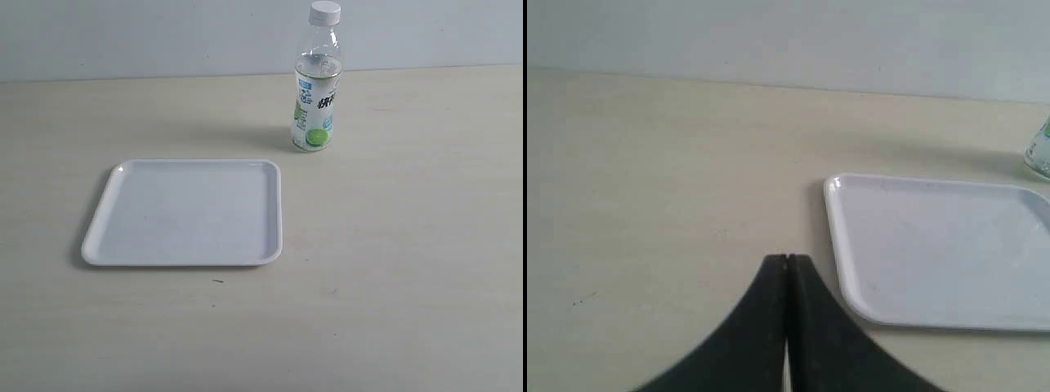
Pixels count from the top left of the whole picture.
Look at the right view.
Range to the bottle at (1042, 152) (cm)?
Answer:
51cm
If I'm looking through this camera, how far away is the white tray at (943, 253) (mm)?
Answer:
397mm
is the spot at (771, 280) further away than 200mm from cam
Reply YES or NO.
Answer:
NO
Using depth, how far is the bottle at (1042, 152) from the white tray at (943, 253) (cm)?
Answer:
22cm
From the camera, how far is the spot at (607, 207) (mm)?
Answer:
411mm
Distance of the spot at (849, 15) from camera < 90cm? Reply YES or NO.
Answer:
YES
